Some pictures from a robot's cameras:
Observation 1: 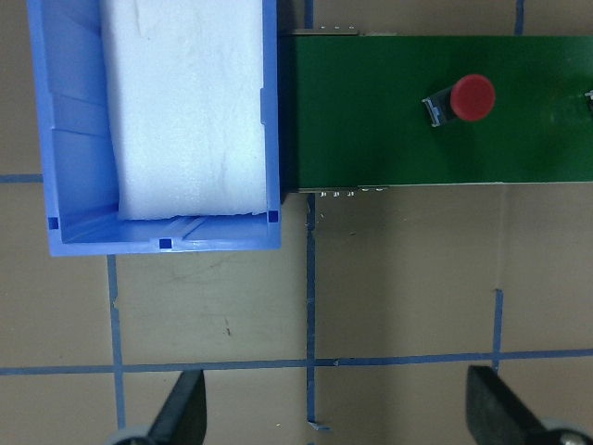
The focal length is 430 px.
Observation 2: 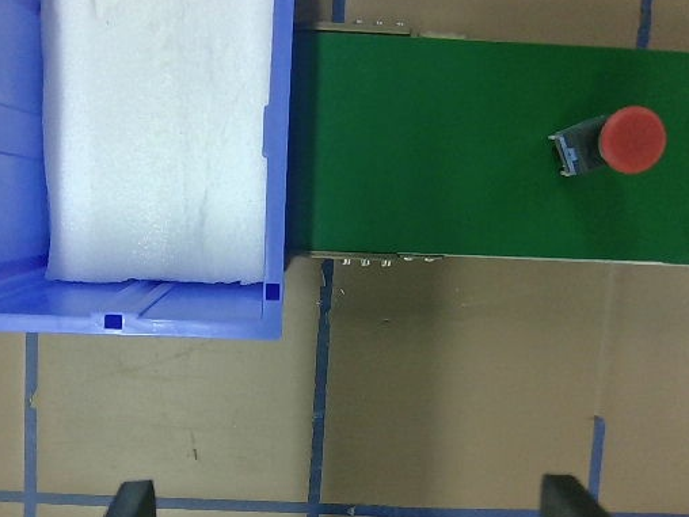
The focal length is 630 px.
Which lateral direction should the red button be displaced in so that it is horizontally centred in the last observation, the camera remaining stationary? left
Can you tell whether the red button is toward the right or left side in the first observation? right
